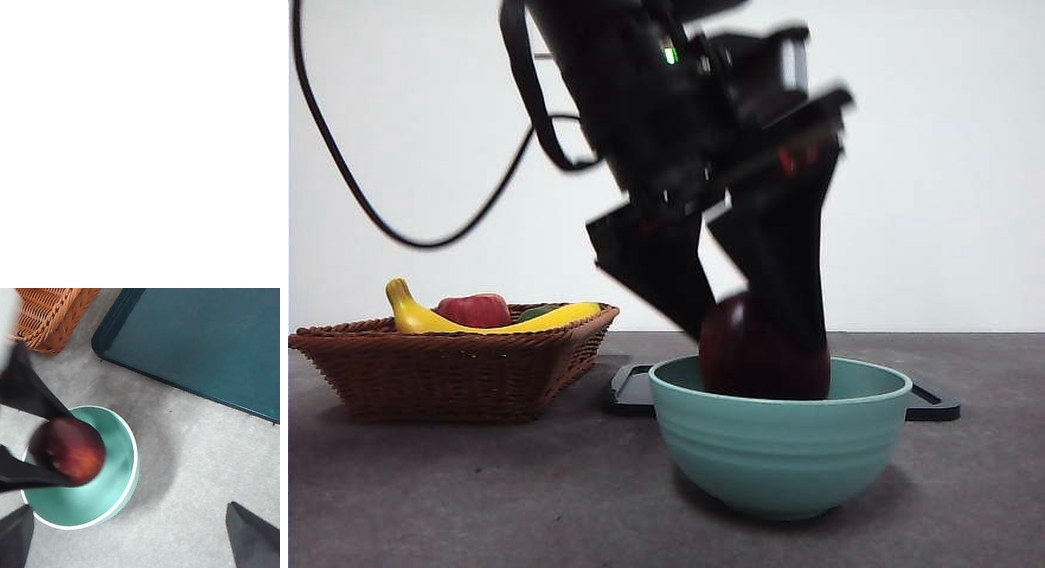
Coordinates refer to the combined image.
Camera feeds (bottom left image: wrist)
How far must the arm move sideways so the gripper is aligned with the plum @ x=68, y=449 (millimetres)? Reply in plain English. With respect to the gripper tips, the lateral displacement of the plum @ x=68, y=449 is 49 millimetres left.
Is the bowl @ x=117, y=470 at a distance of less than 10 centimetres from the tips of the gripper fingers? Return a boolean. false
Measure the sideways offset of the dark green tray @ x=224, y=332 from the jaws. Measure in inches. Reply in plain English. The lateral move that lines the hand up with the dark green tray @ x=224, y=332 is 4.1 inches right.
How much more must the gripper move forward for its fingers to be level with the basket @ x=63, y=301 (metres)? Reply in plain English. Moving straight along its axis, the tool tip reaches the level of the basket @ x=63, y=301 after 0.326 metres.
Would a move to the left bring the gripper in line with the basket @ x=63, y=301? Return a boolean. true
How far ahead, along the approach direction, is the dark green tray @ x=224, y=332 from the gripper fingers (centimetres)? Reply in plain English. The remaining forward travel before the fingers are even with the dark green tray @ x=224, y=332 is 29.7 centimetres.
